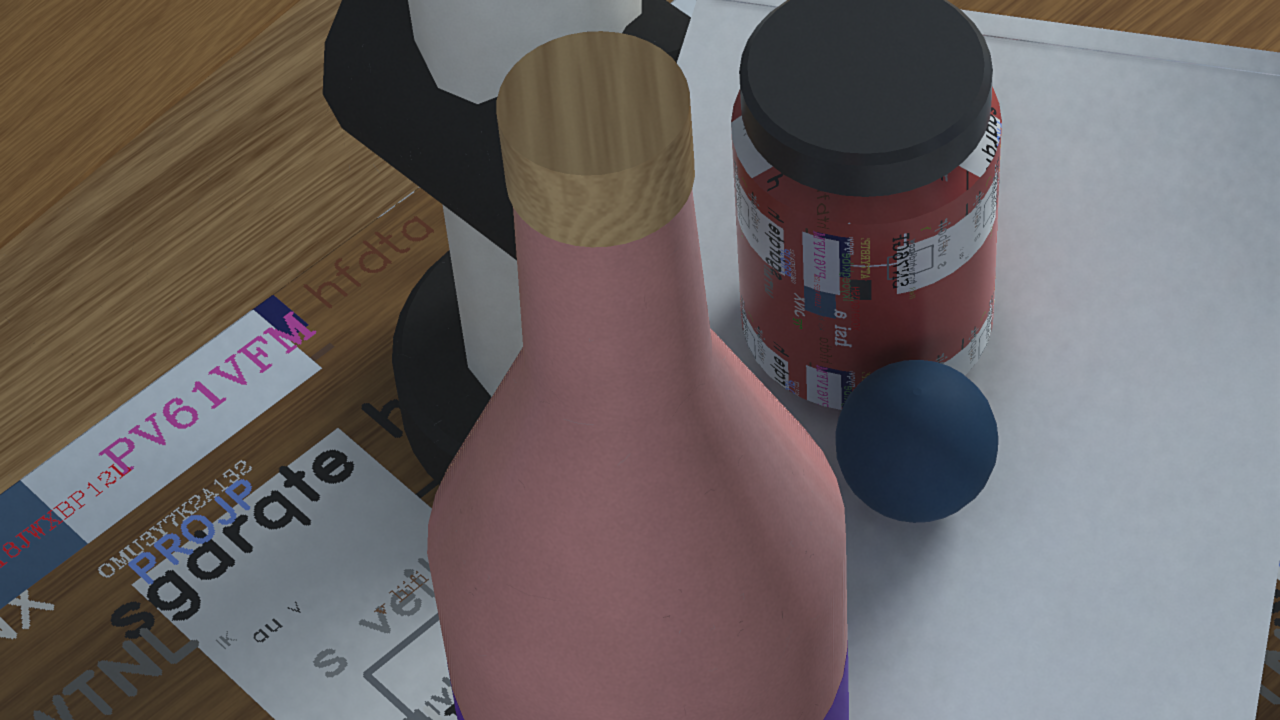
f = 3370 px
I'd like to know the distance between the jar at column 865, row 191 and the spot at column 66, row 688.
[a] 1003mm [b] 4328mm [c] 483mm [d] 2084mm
[c] 483mm
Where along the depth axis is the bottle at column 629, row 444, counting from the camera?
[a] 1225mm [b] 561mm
[b] 561mm
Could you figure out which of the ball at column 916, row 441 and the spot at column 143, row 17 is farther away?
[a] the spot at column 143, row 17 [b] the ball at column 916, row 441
[a] the spot at column 143, row 17
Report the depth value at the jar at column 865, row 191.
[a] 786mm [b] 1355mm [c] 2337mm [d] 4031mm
[a] 786mm
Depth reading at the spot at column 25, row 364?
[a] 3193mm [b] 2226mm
[b] 2226mm
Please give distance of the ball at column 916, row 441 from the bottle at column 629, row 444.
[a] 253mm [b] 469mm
[a] 253mm
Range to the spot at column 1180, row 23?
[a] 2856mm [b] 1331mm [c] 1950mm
[b] 1331mm
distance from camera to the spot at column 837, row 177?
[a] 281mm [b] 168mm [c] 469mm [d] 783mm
[d] 783mm
